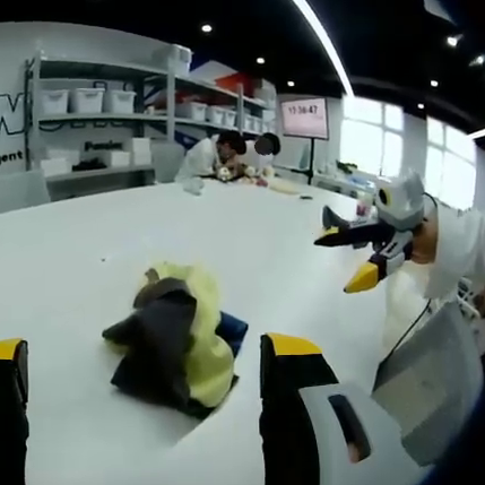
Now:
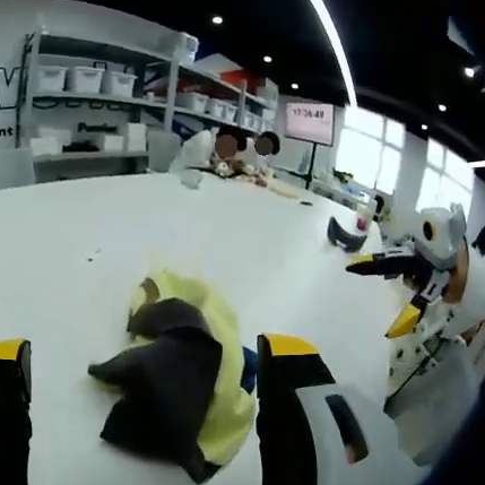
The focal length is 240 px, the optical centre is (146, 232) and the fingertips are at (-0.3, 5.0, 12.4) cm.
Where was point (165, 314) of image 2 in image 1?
[160, 287]
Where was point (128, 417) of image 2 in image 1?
[132, 368]
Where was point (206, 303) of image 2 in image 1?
[190, 276]
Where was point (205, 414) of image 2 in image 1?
[187, 355]
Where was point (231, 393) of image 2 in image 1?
[208, 340]
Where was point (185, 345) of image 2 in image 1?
[170, 302]
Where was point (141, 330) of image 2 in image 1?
[143, 303]
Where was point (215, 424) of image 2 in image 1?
[198, 366]
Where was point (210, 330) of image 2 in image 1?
[190, 291]
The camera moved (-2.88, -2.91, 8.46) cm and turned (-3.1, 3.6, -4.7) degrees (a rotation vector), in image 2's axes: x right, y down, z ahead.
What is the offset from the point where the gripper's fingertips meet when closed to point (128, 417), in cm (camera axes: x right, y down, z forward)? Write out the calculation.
In image 1: (132, 368)
Lens distortion: too large to triangulate
Depth by eye ~ 17.3 cm
Right of the camera ~ -1.7 cm
Down from the camera ~ 17.2 cm
From the fingertips = (right, down, depth) - fingertips = (-1.7, 17.2, 17.3) - (-0.3, 5.0, 12.4) = (-1.4, 12.2, 4.9) cm
Between the fingers? no
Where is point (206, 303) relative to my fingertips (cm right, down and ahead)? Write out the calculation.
In image 1: (190, 276)
Lens distortion: small
With the camera's turn undone = (190, 276) rotated by (3.1, -3.6, 4.7) degrees = (171, 265)
Parallax in y = 265 - 303 = -38 px
Pixels from centre = 265 - 232 = 33 px
Depth = (focal length * move down - pixels from centre * move ahead) / parallax = (240 * (-2.91) - 33 * 8.46) / (-38) = (-698.4 - 279.18) / (-38) = -977.58 / (-38) = 25.7 cm
Right of the camera ~ 6.7 cm
Down from the camera ~ 8.1 cm
From the fingertips = (right, down, depth) - fingertips = (6.7, 8.1, 25.7) - (-0.3, 5.0, 12.4) = (7.0, 3.1, 13.3) cm
Between the fingers? no
